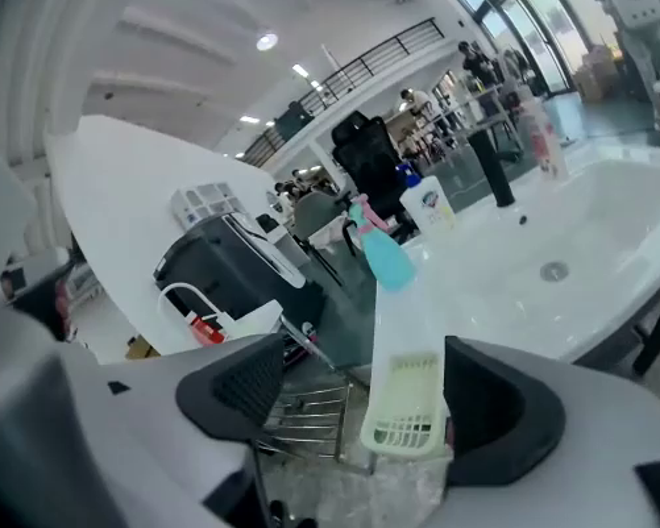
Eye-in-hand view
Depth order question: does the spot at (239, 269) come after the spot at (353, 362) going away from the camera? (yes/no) Yes.
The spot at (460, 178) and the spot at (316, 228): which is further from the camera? spot at (460, 178)
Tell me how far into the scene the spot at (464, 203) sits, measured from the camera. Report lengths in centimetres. 130
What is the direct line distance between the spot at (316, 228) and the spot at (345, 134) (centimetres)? 79
